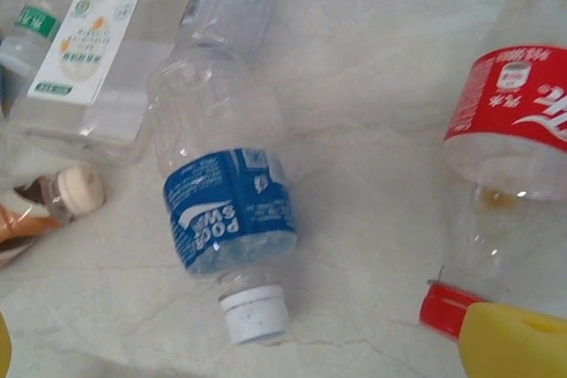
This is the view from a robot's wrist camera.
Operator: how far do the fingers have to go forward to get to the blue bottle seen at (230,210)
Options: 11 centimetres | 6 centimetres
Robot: 11 centimetres
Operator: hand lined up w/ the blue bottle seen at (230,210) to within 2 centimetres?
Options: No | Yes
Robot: No
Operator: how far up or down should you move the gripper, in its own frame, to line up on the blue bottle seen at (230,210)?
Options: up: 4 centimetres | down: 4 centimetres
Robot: down: 4 centimetres
